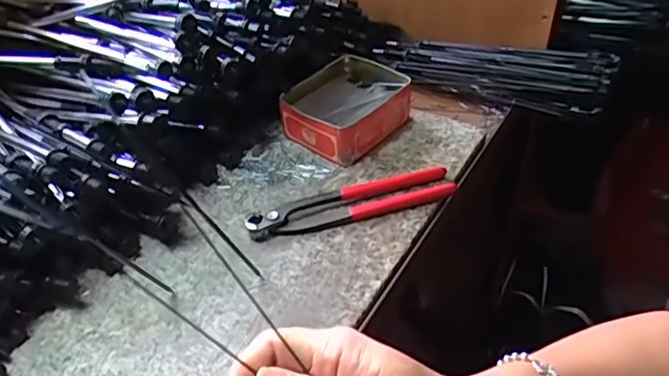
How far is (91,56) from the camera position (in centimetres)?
55.9

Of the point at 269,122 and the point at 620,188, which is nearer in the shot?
the point at 269,122

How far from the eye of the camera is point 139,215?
0.50m

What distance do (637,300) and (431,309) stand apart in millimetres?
683

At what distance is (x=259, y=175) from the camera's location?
0.57 metres

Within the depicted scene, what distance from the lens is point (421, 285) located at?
1.15m

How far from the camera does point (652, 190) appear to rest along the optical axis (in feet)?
3.75

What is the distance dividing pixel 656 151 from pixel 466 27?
51.5 cm

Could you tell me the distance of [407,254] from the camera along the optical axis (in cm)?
49.2

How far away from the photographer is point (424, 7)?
75.7 cm

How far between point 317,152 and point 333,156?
0.03 metres

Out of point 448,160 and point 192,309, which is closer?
point 192,309

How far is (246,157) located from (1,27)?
1.008 ft

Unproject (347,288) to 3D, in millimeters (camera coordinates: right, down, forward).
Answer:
(10, 83, 459)

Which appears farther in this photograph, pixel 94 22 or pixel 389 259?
pixel 94 22

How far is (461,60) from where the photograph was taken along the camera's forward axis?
2.242 ft

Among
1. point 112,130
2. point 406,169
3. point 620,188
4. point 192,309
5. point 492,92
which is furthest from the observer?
point 620,188

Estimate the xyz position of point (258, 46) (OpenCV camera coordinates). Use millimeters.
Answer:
(-78, -143, 563)

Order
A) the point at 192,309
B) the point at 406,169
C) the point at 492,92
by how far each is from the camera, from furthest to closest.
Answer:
the point at 492,92, the point at 406,169, the point at 192,309

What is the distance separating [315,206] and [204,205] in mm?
111

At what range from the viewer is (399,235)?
500 mm

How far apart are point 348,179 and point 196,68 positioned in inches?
7.21

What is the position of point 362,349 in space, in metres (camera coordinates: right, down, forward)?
(0.013, 0.076, 0.262)
